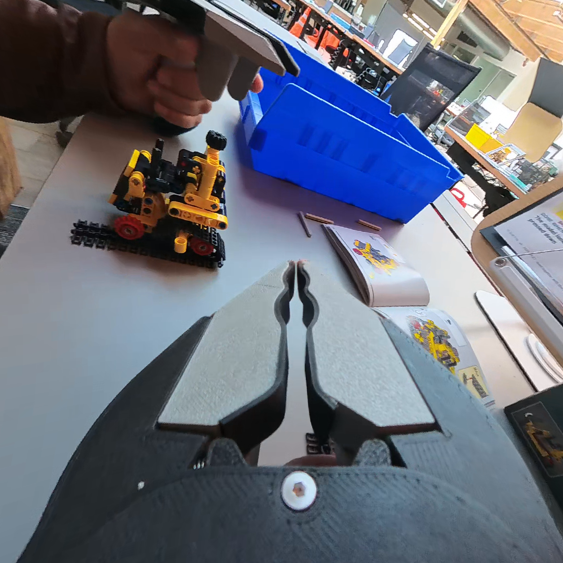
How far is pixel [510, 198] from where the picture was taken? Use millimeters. about 1764 mm
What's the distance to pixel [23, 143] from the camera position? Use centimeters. about 127.0 cm
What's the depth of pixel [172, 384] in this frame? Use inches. about 2.9 in
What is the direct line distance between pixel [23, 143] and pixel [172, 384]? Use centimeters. about 167.9 cm
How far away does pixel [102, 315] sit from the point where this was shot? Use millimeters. about 171 mm
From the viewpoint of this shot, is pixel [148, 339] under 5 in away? nope
